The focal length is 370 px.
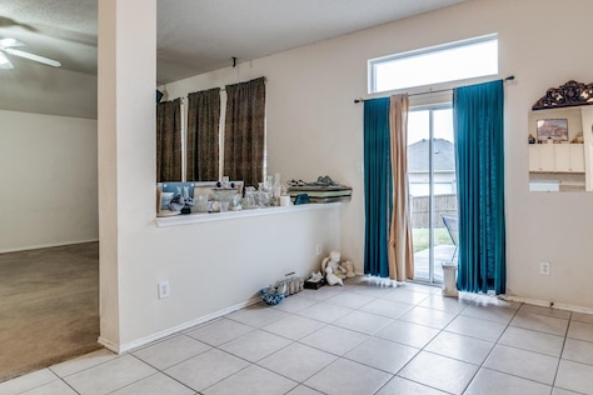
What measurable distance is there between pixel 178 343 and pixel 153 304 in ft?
1.11

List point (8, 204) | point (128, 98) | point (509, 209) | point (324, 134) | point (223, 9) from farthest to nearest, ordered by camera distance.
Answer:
point (8, 204) > point (324, 134) > point (223, 9) > point (509, 209) > point (128, 98)

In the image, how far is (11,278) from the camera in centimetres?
480

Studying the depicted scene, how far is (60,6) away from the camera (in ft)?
13.0

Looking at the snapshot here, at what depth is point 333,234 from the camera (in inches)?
180

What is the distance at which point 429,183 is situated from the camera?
157 inches

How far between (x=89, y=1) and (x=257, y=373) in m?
3.85

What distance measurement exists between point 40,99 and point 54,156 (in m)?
1.04

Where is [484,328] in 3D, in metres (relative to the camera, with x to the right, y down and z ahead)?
(1.48, 1.02, 2.77)

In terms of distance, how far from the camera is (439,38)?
144 inches

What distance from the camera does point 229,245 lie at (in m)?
3.40

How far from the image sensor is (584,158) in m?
2.89

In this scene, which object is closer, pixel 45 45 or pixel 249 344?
pixel 249 344

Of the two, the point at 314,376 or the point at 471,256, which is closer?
the point at 314,376

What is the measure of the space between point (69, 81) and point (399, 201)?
567 cm

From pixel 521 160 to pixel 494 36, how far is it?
124 centimetres

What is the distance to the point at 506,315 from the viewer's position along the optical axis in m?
2.99

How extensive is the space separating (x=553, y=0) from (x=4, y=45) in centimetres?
539

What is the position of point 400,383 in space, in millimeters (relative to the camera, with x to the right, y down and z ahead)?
(608, 1060, 2101)

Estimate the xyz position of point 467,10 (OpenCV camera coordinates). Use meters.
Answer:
(1.72, -1.88, 3.46)

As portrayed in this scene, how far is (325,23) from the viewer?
4.12 m

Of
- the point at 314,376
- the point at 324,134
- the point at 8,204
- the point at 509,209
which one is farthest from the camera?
the point at 8,204

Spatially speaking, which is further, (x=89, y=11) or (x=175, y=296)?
(x=89, y=11)
